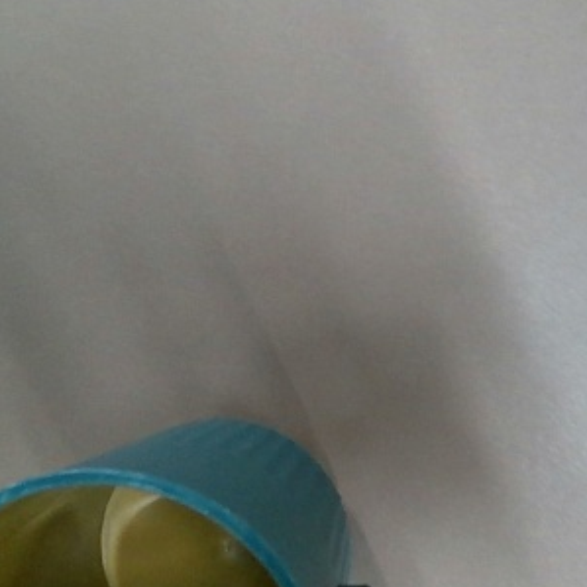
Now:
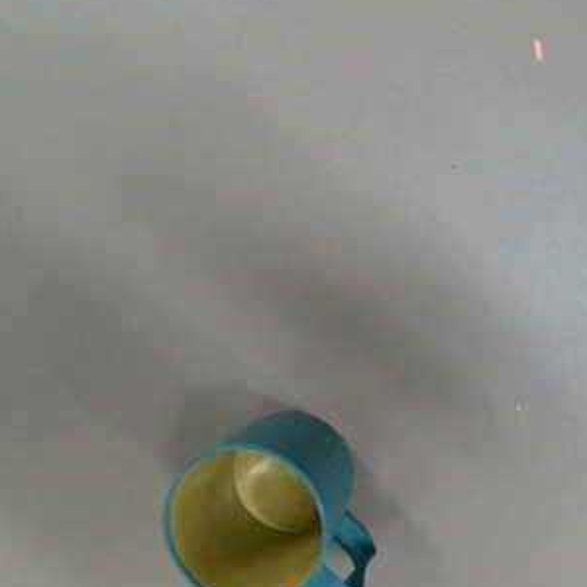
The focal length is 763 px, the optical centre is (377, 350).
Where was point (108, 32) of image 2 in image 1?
out of view
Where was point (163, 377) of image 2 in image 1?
[205, 311]
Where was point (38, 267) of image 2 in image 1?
[63, 22]
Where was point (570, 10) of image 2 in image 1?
out of view
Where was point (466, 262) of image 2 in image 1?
out of view
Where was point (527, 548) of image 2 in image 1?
out of view
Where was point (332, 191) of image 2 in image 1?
out of view
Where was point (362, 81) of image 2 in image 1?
out of view
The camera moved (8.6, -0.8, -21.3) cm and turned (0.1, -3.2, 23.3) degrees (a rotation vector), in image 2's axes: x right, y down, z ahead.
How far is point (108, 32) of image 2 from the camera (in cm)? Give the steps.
Same point in image 1: out of view, so can't triangulate
Depth by eye ≈ 43.4 cm
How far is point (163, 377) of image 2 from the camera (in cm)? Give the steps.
Same point in image 1: (205, 311)
Lens distortion: small
Without the rotation = (205, 311) rotated by (-0.1, 3.2, -23.3) degrees = (247, 375)
Parallax in x = 247 − 163 = 84 px
Pixels from centre = 247 − 377 = -130 px
Depth = (focal length × move right − pixels from centre × move ahead) / parallax = (763 × 8.6 − (-130) × (-21.3)) / 84 = (6561.8 − 2769) / 84 = 3792.8 / 84 = 45.2 cm
